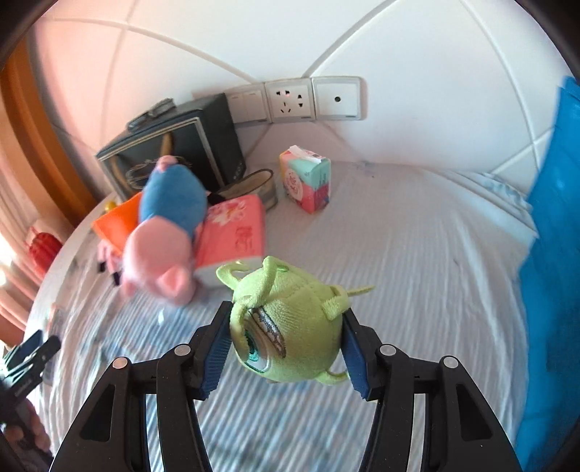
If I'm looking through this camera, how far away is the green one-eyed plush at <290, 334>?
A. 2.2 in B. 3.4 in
B. 3.4 in
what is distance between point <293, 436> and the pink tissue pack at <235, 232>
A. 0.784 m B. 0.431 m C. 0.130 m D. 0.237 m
D. 0.237 m
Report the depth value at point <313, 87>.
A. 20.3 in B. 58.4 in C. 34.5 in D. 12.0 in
D. 12.0 in
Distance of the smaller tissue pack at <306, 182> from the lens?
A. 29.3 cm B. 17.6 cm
A. 29.3 cm
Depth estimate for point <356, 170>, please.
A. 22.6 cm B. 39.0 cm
B. 39.0 cm
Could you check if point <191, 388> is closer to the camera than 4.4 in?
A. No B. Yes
B. Yes
